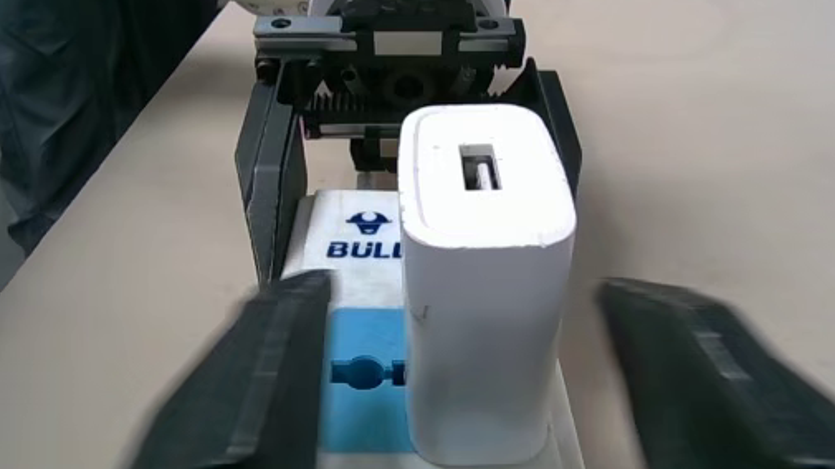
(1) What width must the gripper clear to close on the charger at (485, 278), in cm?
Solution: ~2.2 cm
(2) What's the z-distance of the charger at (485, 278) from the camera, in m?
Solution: ~0.088 m
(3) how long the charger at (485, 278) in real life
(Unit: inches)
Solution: ~2.4 in
